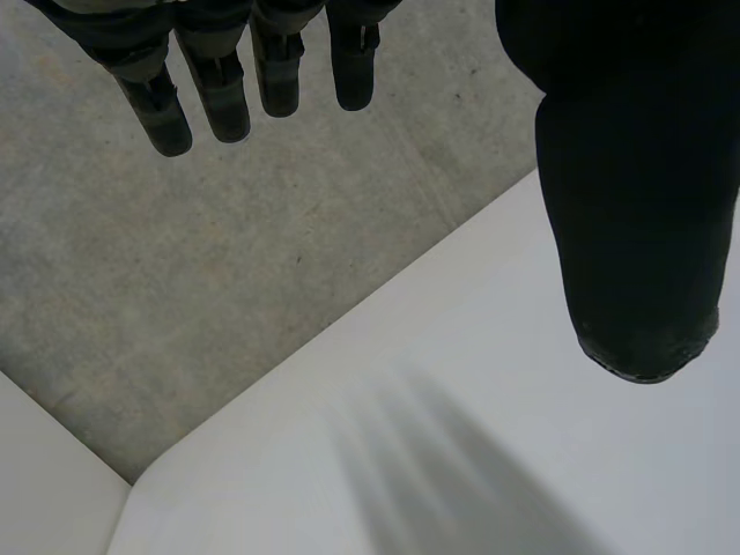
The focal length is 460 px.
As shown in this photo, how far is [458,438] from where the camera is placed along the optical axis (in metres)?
0.300

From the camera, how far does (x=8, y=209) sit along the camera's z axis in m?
0.510

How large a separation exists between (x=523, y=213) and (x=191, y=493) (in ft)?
1.598

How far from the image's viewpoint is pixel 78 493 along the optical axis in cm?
49.9

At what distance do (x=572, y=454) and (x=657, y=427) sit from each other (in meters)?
0.044

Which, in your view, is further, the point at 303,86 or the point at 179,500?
the point at 303,86

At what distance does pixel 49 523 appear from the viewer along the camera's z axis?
0.444 meters

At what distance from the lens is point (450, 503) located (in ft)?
0.854

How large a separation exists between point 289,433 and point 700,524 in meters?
0.340

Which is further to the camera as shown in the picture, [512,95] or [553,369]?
[512,95]

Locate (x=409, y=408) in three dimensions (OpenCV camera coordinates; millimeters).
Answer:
(31, 101, 360)

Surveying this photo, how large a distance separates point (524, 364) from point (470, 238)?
0.951 feet

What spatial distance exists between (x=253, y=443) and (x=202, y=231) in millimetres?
266

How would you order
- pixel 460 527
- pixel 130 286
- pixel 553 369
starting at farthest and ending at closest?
pixel 130 286, pixel 553 369, pixel 460 527

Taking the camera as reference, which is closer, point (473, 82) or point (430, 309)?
point (430, 309)

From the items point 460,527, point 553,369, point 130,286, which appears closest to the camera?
point 460,527

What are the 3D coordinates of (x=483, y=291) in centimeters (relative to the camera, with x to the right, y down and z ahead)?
(11.2, 1.0, 45.1)

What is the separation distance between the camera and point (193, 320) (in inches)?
23.06

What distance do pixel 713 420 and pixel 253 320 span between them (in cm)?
50.7

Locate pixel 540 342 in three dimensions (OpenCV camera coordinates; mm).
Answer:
(125, 45, 334)

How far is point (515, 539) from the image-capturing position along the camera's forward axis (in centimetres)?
22.0

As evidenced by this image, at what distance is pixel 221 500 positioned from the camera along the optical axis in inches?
16.19

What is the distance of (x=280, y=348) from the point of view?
622mm
